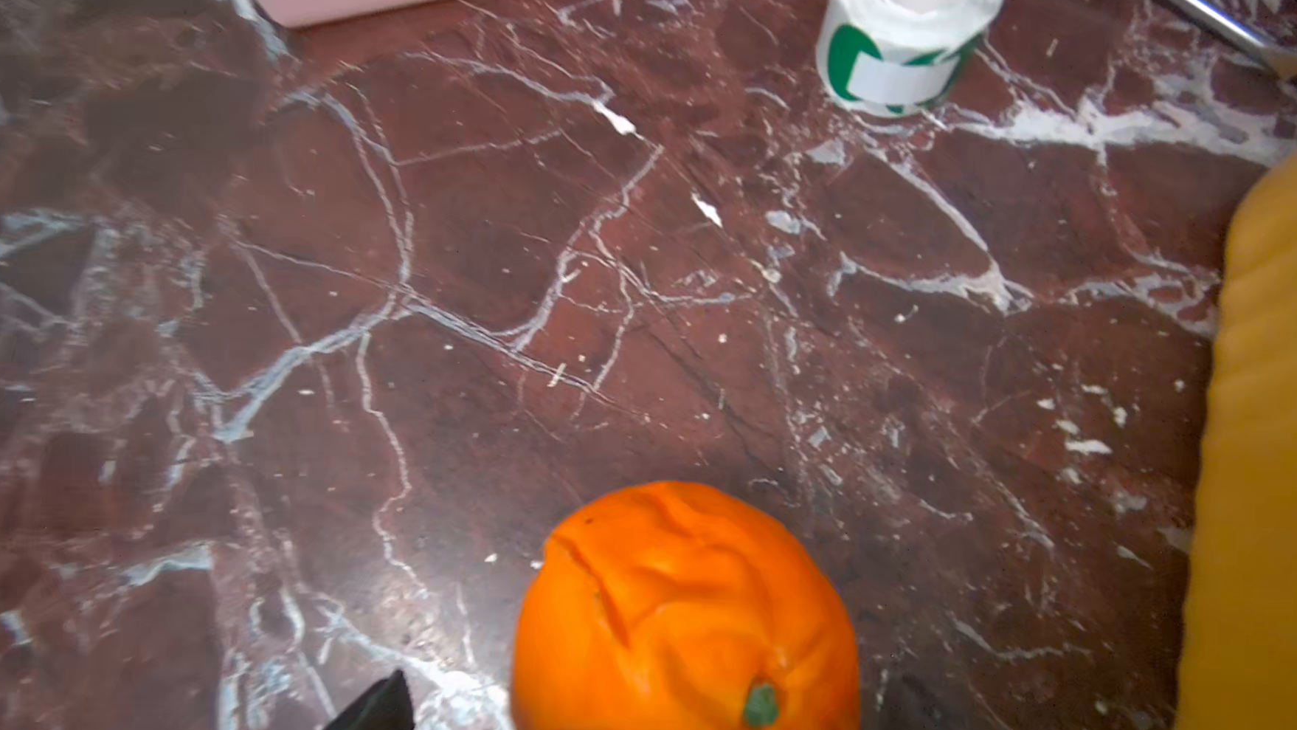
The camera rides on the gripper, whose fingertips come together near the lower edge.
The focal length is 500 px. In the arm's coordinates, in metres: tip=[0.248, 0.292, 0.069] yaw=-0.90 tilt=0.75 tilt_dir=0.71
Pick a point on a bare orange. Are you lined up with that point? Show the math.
Bare orange: pixel (685, 674)
Going straight down, the gripper lands at: (645, 704)
Offset right in the picture ≈ 0.007 m
Offset up in the picture ≈ 0.007 m
Picture right, in the arm's axes = (cos(yaw), sin(yaw)) = (cos(-0.90), sin(-0.90)) = (0.622, -0.783)
Picture up, in the arm's axes = (-sin(yaw), cos(yaw)) = (0.783, 0.622)
Move = offset right * picture right + offset up * picture up = 0.007 * (0.622, -0.783) + 0.007 * (0.783, 0.622) = (0.010, -0.001) m
Goal = tip + move = (0.248, 0.292) + (0.010, -0.001) = (0.258, 0.291) m
Length of the move = sqrt(0.010^2 + (-0.001)^2) = 0.010 m
Lined up (within 0.02 m)? 0.010 < 0.02, so yes
